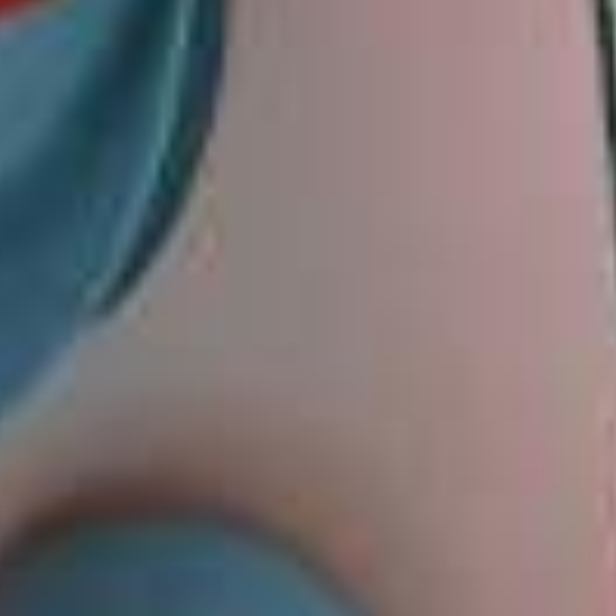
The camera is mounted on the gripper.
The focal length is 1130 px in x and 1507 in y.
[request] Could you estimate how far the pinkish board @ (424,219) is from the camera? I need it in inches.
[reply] 10.3 in
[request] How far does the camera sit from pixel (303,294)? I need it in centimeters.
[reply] 26.3 cm
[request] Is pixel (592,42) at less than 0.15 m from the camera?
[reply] no
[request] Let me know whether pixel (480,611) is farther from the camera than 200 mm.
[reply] yes
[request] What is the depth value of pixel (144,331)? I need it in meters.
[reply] 0.264 m
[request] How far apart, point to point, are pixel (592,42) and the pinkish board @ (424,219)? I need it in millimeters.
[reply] 46 mm
